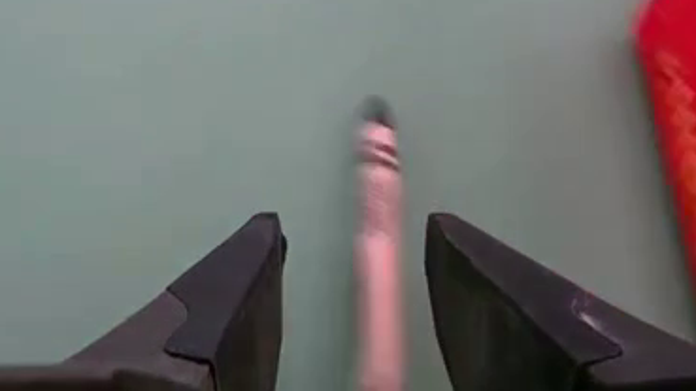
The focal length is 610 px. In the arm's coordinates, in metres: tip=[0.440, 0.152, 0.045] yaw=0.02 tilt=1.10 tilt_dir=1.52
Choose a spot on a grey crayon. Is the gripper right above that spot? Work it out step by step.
Grey crayon: pixel (376, 286)
Where the gripper would land: (313, 356)
Offset right in the image ≈ 0.015 m
Offset up in the image ≈ 0.017 m
Image right, in the arm's axes = (cos(yaw), sin(yaw)) = (cos(0.02), sin(0.02)) = (1.000, 0.020)
Image up, in the arm's axes = (-sin(yaw), cos(yaw)) = (-0.020, 1.000)
Move = offset right × image right + offset up × image up = 0.015 × (1.000, 0.020) + 0.017 × (-0.020, 1.000) = (0.015, 0.017) m
New position = tip + move = (0.440, 0.152) + (0.015, 0.017) = (0.455, 0.169) m
Distance to move = √(0.015² + 0.017²) = 0.023 m
Lined up (within 0.02 m)? 0.023 ≥ 0.02, so no
